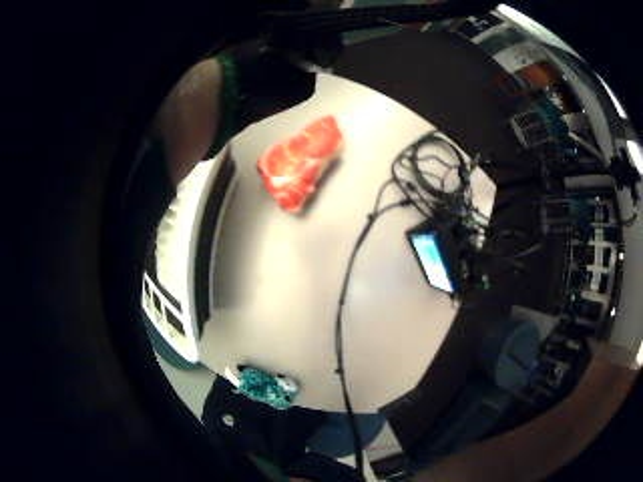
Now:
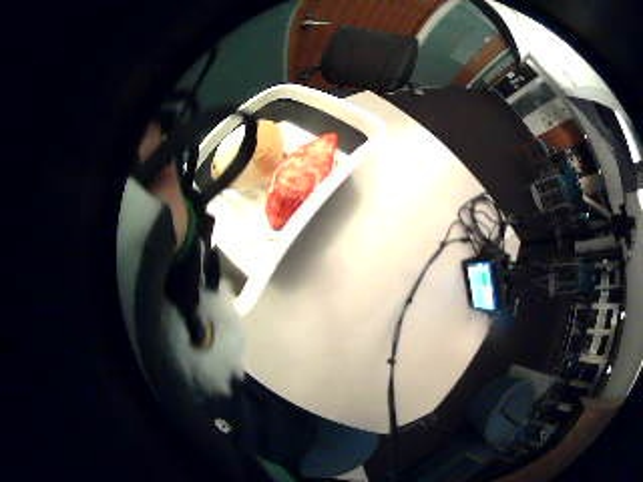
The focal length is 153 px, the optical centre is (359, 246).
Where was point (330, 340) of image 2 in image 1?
[273, 347]
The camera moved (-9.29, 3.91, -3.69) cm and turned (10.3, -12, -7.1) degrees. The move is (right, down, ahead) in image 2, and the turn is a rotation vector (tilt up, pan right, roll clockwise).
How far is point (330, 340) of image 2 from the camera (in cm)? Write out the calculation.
In image 1: (273, 347)
Lens distortion: too large to triangulate
Depth ≈ 27.5 cm
